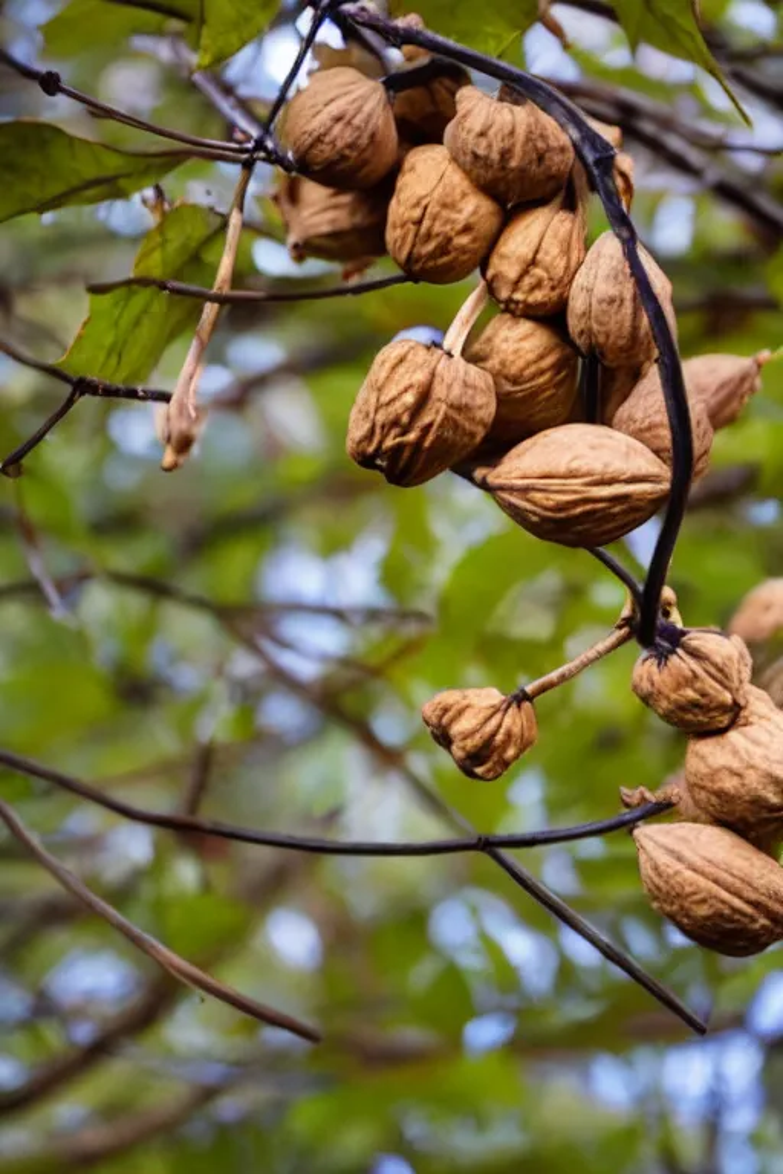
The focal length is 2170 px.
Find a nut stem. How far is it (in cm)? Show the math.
Position in the image: (577, 664)
Edges: (522, 699), (630, 629)
Apparent size = √((630 - 522)² + (699 - 629)²) = 129 px
Actual size ≈ 2.8 cm
Depth = focal length · actual size / apparent size = 2170 · 2.8 / 129 = 47.1 cm
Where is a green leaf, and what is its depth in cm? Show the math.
Position in the image: (146, 311)
Edges: (94, 376), (208, 210)
Apparent size = √((208 - 94)² + (376 - 210)²) = 201 px
Actual size ≈ 5.2 cm
Depth = focal length · actual size / apparent size = 2170 · 5.2 / 201 = 56.1 cm
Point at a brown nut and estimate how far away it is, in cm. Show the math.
Position in the image: (578, 485)
Edges: (476, 479), (667, 485)
Apparent size = √((667 - 476)² + (485 - 479)²) = 191 px
Actual size ≈ 4.2 cm
Depth = focal length · actual size / apparent size = 2170 · 4.2 / 191 = 47.7 cm
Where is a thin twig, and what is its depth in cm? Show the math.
Position in the image: (246, 292)
Edges: (87, 289), (412, 283)
Apparent size = √((412 - 87)² + (289 - 283)²) = 325 px
Actual size ≈ 7.6 cm
Depth = focal length · actual size / apparent size = 2170 · 7.6 / 325 = 50.7 cm
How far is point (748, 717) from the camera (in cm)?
48.1
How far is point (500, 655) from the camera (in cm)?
82.0
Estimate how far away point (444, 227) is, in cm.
49.7
